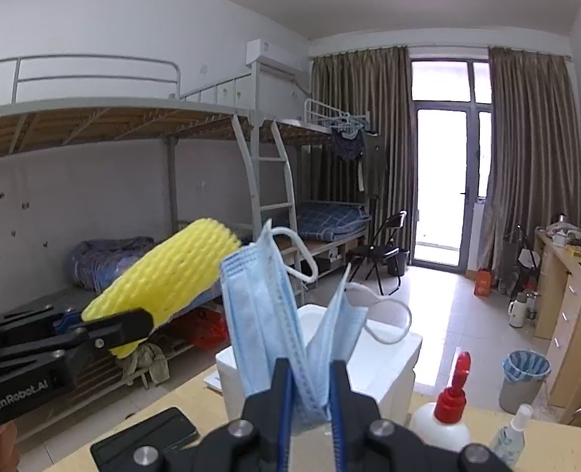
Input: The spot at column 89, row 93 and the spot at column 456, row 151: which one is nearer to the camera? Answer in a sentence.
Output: The spot at column 89, row 93 is closer to the camera.
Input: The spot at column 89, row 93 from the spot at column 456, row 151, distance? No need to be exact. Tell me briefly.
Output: Around 12 ft, point to point.
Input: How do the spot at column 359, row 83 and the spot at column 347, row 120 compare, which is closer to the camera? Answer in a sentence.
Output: The spot at column 347, row 120 is nearer.
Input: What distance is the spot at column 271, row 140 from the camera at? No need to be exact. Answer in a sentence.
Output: The depth is 10 ft.
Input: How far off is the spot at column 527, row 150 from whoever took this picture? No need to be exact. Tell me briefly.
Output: 8 ft or so.
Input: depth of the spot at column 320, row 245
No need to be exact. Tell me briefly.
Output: 9 ft from the camera.
